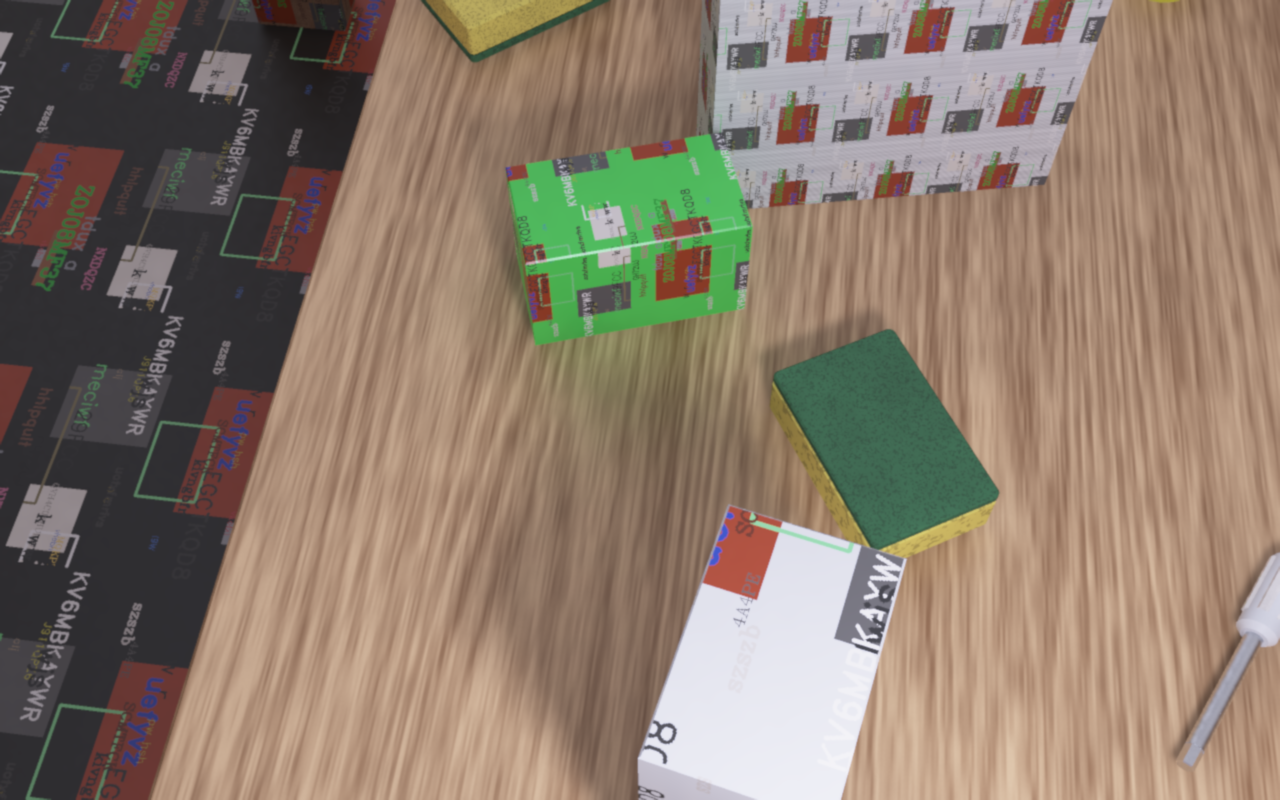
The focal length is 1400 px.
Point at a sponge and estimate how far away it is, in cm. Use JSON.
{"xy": [882, 447], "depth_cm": 68.1}
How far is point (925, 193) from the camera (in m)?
0.803
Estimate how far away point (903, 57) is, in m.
0.708
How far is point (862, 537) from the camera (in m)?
0.664
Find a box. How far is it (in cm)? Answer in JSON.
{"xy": [630, 237], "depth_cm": 69.8}
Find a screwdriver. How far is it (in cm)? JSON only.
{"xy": [1254, 636], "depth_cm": 64.7}
